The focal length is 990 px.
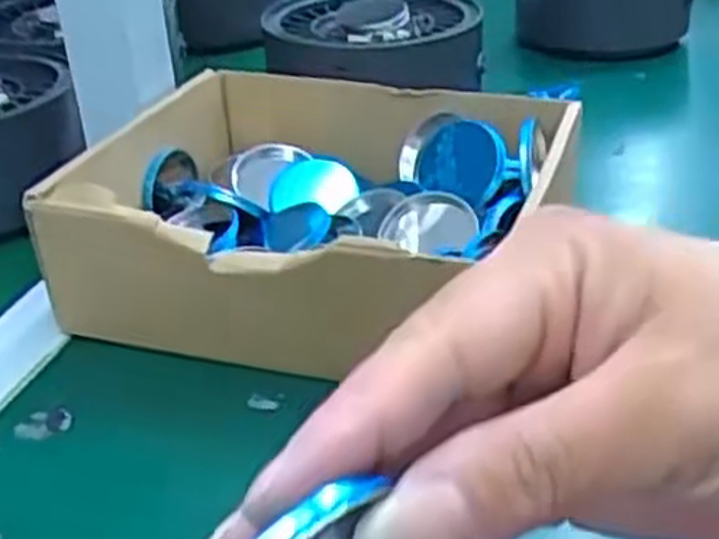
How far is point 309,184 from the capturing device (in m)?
0.530

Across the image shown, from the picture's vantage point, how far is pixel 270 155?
0.544 meters

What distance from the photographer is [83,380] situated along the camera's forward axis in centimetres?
43.2

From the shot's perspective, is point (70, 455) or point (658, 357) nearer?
point (658, 357)

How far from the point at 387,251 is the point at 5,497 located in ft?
0.545

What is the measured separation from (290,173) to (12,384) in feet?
0.585

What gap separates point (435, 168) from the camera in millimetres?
500

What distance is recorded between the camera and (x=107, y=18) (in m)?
0.500

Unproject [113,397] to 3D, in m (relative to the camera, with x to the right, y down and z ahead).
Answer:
(-0.103, 0.054, 0.421)

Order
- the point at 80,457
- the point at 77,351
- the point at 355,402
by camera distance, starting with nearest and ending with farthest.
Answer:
the point at 355,402
the point at 80,457
the point at 77,351

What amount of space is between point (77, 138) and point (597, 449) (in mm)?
419

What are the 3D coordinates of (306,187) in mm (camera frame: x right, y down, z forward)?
(-28, -44, 530)

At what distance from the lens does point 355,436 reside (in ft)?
0.545

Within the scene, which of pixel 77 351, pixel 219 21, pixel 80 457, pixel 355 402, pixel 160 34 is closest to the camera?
pixel 355 402

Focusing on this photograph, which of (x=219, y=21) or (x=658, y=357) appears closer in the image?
(x=658, y=357)

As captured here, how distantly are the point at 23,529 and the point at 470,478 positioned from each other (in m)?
0.236

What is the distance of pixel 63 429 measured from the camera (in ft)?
1.321

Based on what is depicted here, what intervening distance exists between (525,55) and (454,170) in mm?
351

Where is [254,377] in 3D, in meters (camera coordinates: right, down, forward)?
(-0.045, 0.046, 0.425)

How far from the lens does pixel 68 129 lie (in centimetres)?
53.1

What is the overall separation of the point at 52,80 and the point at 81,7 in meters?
0.099

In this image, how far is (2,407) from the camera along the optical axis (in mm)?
416

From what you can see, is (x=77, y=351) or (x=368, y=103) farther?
(x=368, y=103)
